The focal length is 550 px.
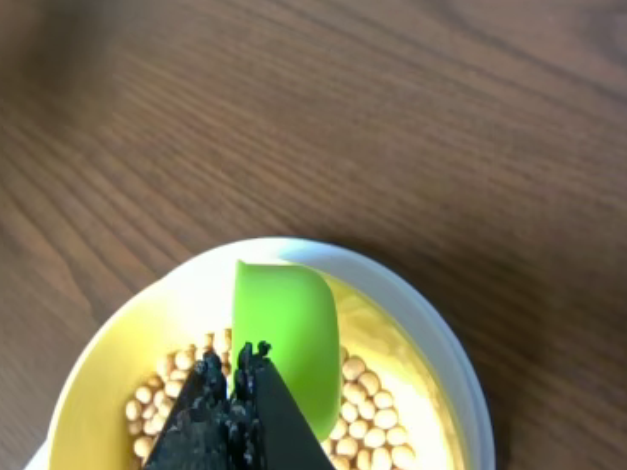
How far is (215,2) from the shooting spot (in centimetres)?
33.0

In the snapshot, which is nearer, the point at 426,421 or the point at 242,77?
the point at 426,421

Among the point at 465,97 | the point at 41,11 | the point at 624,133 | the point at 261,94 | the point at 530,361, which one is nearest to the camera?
the point at 530,361

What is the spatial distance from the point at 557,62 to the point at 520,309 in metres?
0.118

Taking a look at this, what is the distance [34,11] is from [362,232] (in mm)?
294

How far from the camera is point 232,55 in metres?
0.311

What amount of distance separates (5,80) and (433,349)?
324 millimetres

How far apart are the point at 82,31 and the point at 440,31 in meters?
0.227

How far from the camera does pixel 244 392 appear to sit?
0.086 metres

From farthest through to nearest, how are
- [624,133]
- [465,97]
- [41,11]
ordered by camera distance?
[41,11] → [465,97] → [624,133]

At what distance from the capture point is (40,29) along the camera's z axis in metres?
0.357

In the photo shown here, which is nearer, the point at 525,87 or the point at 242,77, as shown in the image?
the point at 525,87

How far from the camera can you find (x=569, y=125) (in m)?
0.259

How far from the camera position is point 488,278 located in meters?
0.240

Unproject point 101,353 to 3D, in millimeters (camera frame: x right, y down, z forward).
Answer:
(-68, 38, 171)

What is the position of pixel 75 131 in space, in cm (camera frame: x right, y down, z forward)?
(-14.4, -6.2, 31.5)

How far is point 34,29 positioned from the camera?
1.174 ft

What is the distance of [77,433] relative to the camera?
0.545 feet

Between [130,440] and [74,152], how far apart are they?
0.191m

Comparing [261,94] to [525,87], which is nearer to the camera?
[525,87]

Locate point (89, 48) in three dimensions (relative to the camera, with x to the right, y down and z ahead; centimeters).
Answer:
(-14.6, -12.3, 33.9)

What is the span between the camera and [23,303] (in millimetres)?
278
